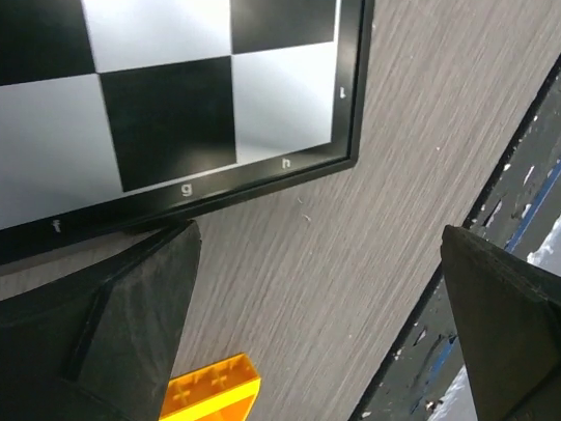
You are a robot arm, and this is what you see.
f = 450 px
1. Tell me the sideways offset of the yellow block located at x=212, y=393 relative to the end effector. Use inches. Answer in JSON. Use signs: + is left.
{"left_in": 1.7}
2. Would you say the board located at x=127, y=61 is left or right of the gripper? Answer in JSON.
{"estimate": "left"}
